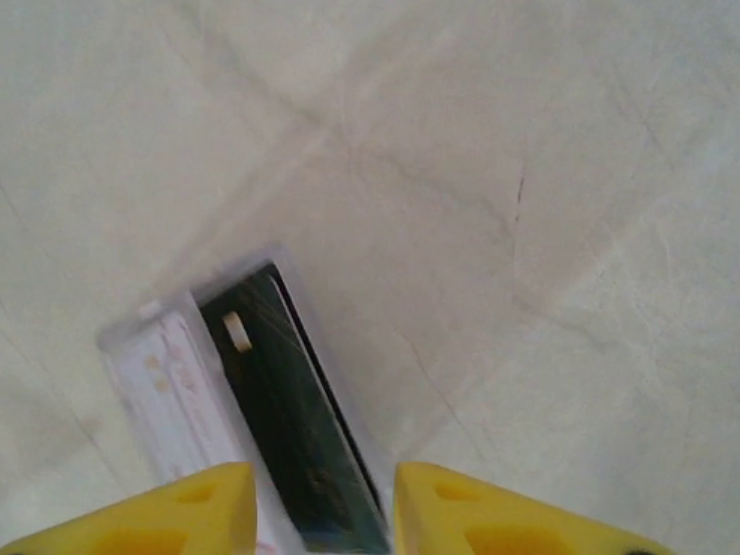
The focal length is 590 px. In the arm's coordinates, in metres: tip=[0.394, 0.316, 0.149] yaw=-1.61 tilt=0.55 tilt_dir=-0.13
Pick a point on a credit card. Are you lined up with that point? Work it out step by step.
Credit card: at (254, 421)
Going straight down, the gripper lands at: (308, 419)
Gap right in the picture ≈ -0.016 m
Gap up in the picture ≈ -0.003 m
Picture right, in the arm's axes = (cos(yaw), sin(yaw)) = (cos(-1.61), sin(-1.61)) = (-0.039, -0.999)
Picture up, in the arm's axes = (-sin(yaw), cos(yaw)) = (0.999, -0.039)
Move = gap right × picture right + gap up × picture up = -0.016 × (-0.039, -0.999) + (-0.003) × (0.999, -0.039) = (-0.002, 0.016) m
New position = tip + move = (0.394, 0.316) + (-0.002, 0.016) = (0.392, 0.332) m
Distance to move = √((-0.002)² + 0.016²) = 0.016 m
Lined up (within 0.02 m)? 0.016 < 0.02, so yes
